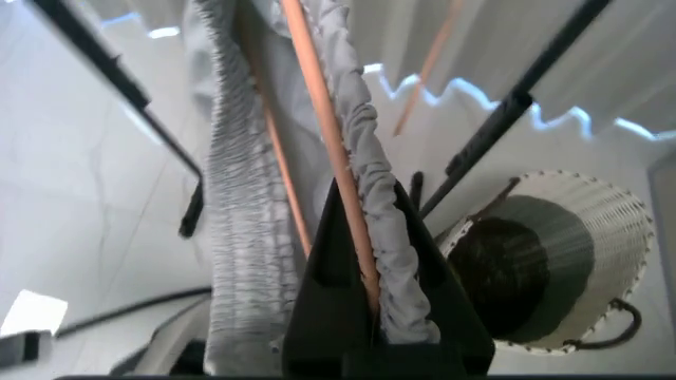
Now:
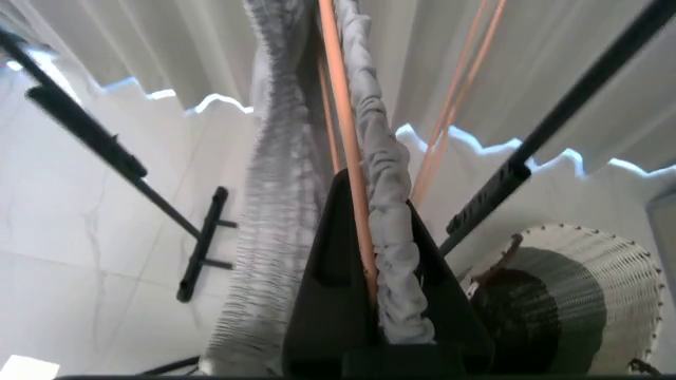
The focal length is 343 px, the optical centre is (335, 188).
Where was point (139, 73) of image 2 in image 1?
[140, 8]
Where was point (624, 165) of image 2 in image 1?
[631, 126]
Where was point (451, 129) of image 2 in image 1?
[459, 81]
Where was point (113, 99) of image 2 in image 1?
[115, 36]
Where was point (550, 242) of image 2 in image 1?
[548, 190]
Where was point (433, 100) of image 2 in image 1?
[442, 48]
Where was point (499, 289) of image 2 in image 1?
[493, 241]
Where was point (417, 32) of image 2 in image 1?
out of view
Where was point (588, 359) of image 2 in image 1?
[571, 303]
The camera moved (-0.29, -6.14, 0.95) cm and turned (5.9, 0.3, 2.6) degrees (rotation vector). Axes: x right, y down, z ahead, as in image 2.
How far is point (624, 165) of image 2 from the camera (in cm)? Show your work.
Same point in image 1: (631, 126)
Lens distortion: small
Corrected for the turn = (631, 126) rotated by (-5.9, -0.3, -2.6) degrees = (621, 149)
Disparity in y = 149 - 165 = -16 px
Pixels from centre = 149 - 188 = -39 px
Depth = (focal length · move down - pixels from centre · move ahead) / disparity = (343 · (-6.14) - (-39) · 0.95) / (-16) = (-2106.02 - (-37.05)) / (-16) = -2068.97 / (-16) = 129.3 cm
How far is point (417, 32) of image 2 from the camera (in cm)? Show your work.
Same point in image 1: out of view, so can't triangulate
Depth by eye ≈ 92.3 cm
